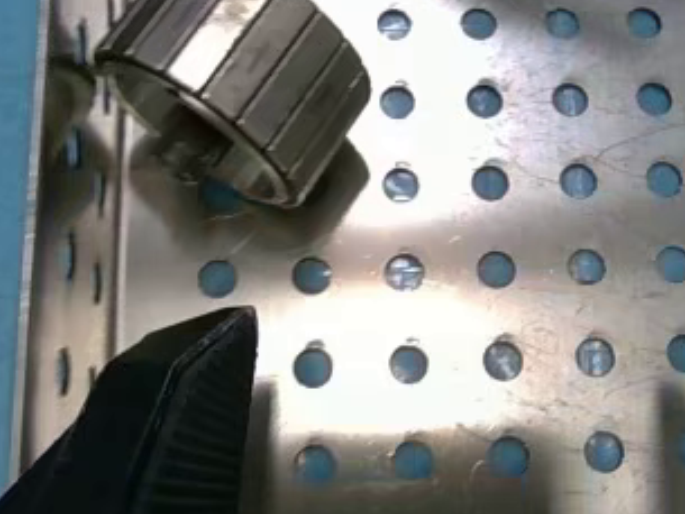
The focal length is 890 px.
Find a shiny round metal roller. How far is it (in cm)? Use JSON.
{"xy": [245, 84], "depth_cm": 11.3}
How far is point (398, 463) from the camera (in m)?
0.13
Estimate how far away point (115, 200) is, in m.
0.13
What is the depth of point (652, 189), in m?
0.14
